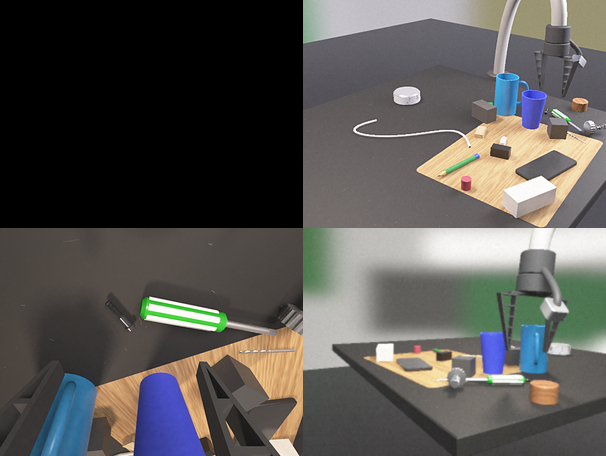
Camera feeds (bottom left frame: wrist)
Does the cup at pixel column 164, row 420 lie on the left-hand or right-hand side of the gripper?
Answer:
right
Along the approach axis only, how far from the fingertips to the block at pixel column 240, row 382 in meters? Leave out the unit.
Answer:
0.036
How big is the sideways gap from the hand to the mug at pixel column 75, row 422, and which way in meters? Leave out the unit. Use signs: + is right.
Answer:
-0.059
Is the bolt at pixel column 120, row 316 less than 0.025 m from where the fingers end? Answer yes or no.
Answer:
no
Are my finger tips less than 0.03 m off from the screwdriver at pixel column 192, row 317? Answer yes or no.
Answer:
no
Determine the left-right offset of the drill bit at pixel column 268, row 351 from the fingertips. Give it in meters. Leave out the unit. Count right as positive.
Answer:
0.145
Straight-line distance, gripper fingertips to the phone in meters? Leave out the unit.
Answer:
0.287
